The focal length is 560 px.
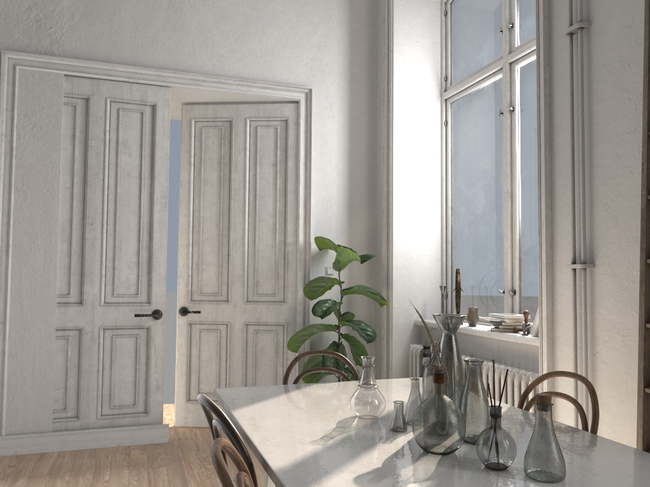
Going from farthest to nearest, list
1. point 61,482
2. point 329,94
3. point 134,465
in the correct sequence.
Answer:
point 329,94, point 134,465, point 61,482

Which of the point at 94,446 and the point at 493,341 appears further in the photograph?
the point at 94,446

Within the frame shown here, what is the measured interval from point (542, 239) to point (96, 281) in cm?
320

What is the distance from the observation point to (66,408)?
420 cm

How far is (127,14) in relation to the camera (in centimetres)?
445

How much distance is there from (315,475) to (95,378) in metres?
3.32

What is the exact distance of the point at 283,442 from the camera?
174cm

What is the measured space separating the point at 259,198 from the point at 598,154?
292cm

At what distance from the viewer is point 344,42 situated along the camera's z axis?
5036mm

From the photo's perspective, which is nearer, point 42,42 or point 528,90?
point 528,90

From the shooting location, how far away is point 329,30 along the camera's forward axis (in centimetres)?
499

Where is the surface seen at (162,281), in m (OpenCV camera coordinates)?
(-1.29, 0.26, 4.46)

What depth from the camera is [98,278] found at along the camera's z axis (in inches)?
170

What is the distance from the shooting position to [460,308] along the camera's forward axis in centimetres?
462

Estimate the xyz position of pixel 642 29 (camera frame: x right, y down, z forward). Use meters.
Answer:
(1.36, -0.94, 2.42)

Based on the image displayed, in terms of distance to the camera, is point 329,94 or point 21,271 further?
point 329,94

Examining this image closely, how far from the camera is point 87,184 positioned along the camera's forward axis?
4305 mm

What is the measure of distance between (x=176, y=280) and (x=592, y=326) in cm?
4404

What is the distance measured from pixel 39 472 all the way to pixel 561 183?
3.65 meters

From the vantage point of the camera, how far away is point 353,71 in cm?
505

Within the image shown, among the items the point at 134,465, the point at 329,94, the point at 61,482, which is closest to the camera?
the point at 61,482

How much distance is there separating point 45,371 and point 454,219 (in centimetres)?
340

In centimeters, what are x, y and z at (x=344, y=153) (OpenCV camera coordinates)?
(17, -84, 499)
